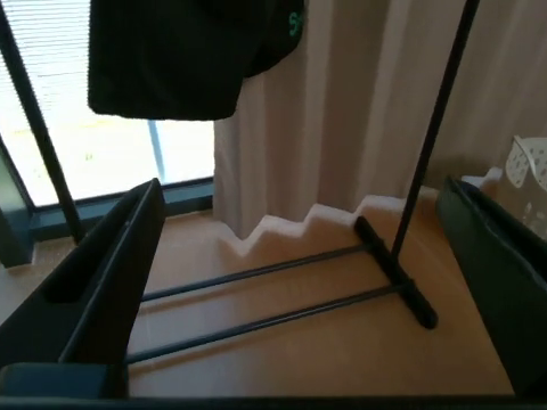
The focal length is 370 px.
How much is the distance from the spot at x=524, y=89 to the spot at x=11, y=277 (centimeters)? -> 165.2cm
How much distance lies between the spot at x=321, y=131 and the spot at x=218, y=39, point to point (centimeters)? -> 64.6cm
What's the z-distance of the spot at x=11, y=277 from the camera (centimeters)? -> 104.9cm
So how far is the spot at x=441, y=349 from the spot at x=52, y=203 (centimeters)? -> 119.7cm
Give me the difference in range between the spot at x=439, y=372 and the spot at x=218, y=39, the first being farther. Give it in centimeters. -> 37.6cm
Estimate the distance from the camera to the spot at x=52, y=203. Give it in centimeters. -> 117.6cm
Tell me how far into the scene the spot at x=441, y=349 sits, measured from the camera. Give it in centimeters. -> 89.2cm
